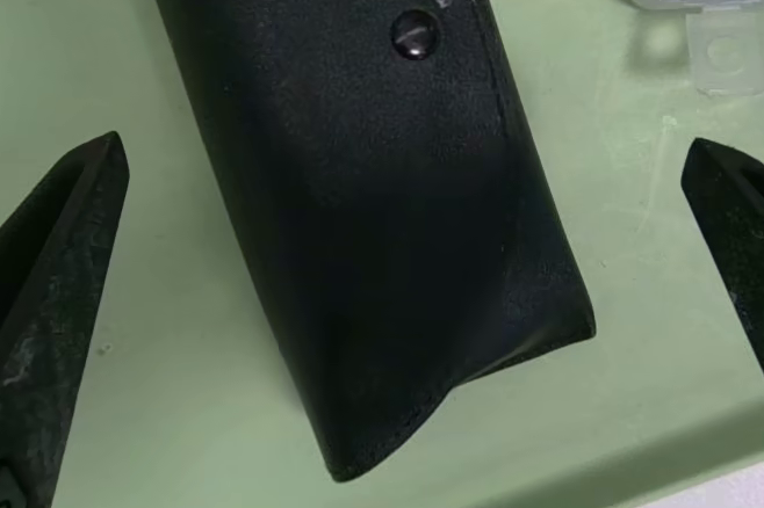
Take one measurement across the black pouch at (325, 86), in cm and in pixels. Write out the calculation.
Physical size ≈ 6.6 cm
Edges: (199, 127), (497, 31)
Apparent size = √((497 − 199)² + (127 − 31)²) = 313 px
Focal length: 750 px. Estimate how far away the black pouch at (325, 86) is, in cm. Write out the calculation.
Distance from the camera = focal length × physical size / apparent size = 750 × 6.6 / 313 = 15.8 cm
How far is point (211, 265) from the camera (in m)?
0.20
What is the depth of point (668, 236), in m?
0.19
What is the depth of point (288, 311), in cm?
16.1
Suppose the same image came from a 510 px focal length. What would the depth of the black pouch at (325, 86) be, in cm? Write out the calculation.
Distance from the camera = focal length × physical size / apparent size = 510 × 6.6 / 313 = 10.8 cm
